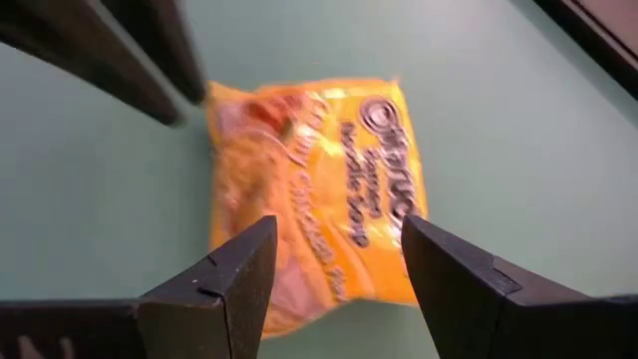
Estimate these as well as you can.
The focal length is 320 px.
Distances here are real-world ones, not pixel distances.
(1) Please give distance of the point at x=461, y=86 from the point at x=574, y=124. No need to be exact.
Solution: About 90 millimetres
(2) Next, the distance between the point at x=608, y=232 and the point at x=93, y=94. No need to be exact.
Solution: About 346 millimetres
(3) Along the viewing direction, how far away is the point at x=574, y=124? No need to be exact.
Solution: About 241 millimetres
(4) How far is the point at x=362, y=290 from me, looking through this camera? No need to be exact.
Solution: About 145 millimetres
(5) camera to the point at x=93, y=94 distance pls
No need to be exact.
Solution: About 204 millimetres
